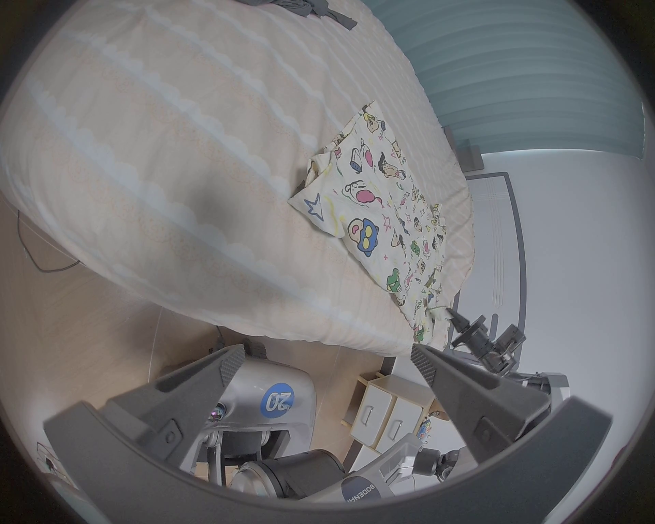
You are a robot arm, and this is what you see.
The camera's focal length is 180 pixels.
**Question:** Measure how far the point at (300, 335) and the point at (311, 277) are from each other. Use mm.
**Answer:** 95

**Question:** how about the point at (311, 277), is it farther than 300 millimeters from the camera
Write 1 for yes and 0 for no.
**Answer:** 0

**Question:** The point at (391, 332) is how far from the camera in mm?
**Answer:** 349

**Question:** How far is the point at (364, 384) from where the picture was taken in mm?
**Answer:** 1036

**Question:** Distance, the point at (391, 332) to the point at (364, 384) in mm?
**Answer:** 975

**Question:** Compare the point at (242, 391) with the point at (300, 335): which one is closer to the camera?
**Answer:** point at (300, 335)

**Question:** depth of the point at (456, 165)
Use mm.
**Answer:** 898

